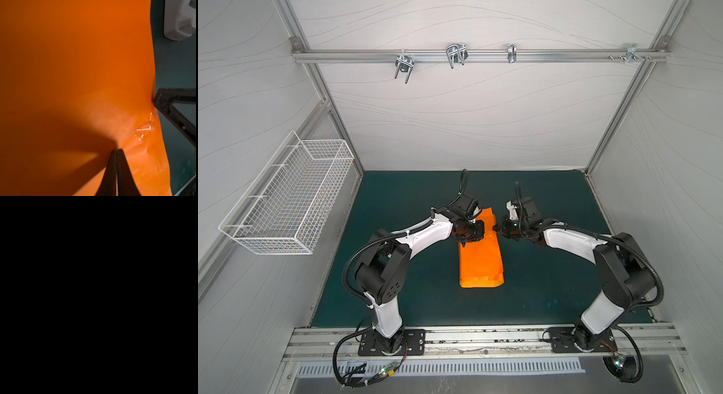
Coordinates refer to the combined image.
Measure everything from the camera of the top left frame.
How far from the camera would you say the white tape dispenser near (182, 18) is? Approximately 14.7 centimetres.
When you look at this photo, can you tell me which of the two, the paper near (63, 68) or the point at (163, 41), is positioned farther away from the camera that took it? That's the point at (163, 41).
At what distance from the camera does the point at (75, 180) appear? About 8.6 centimetres from the camera.
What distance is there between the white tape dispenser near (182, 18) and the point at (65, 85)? Best guess: 20.1 centimetres.
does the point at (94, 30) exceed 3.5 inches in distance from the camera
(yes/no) No.
